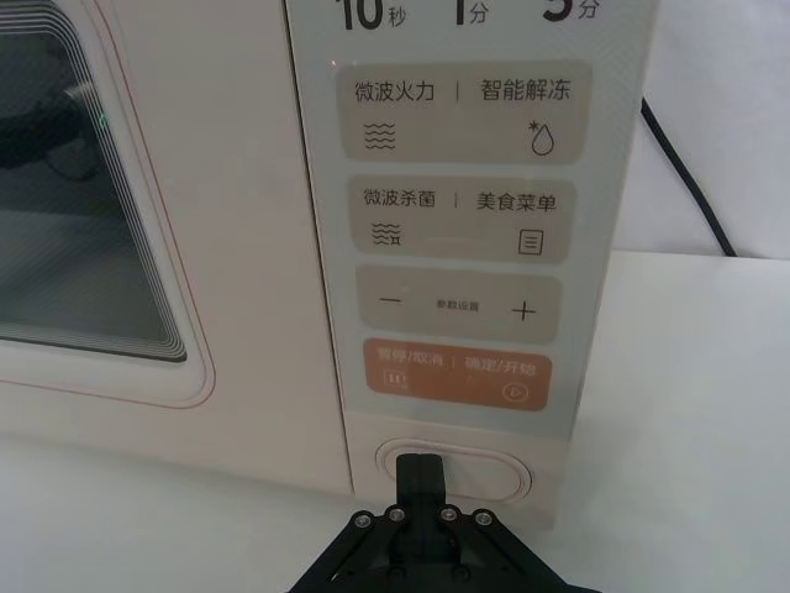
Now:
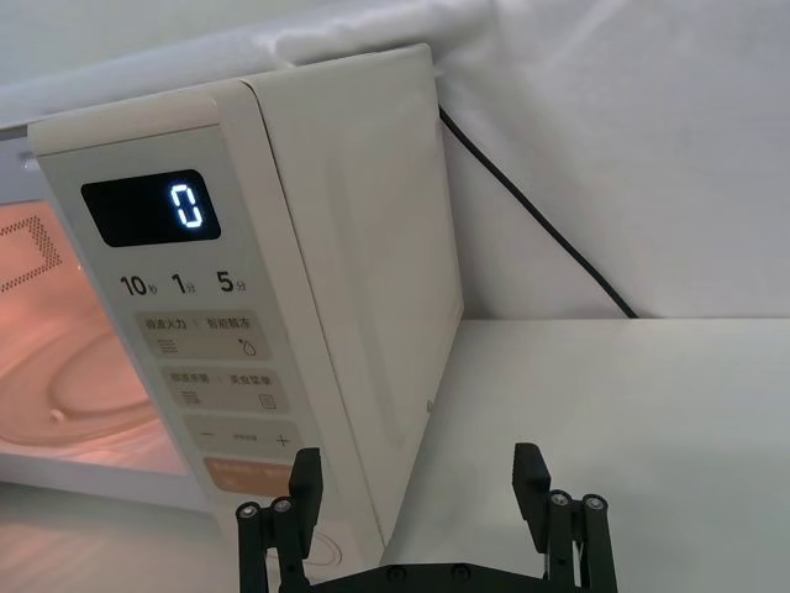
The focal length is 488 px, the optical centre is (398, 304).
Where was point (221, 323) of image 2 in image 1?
[510, 89]
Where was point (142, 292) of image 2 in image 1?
[372, 23]
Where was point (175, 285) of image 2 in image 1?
[449, 8]
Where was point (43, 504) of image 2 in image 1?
hidden
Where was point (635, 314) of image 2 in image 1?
[734, 252]
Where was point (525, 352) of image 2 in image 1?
[622, 283]
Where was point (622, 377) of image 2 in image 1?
[748, 313]
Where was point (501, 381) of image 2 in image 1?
[607, 309]
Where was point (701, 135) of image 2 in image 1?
out of view
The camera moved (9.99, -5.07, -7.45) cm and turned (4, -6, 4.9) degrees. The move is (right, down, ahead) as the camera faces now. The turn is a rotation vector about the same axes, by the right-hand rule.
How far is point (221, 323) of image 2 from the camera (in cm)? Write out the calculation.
Match in image 1: (510, 89)
Lens distortion: small
Corrected for the turn = (510, 89) rotated by (-4, 6, -4.9) degrees = (544, 112)
Parallax in x = 544 − 221 = 323 px
Pixels from centre = 544 − 398 = 146 px
Depth = (focal length × move right − pixels from centre × move ahead) ÷ parallax = (488 × 9.99 − 146 × (-7.45)) ÷ 323 = (4875.12 − (-1087.7)) ÷ 323 = 5962.82 ÷ 323 = 18.5 cm
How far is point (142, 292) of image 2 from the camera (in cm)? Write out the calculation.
Match in image 1: (372, 23)
Lens distortion: small
Corrected for the turn = (372, 23) rotated by (-4, 6, -4.9) degrees = (402, 68)
Parallax in x = 402 − 142 = 260 px
Pixels from centre = 402 − 398 = 4 px
Depth = (focal length × move right − pixels from centre × move ahead) ÷ parallax = (488 × 9.99 − 4 × (-7.45)) ÷ 260 = (4875.12 − (-29.8)) ÷ 260 = 4904.92 ÷ 260 = 18.9 cm
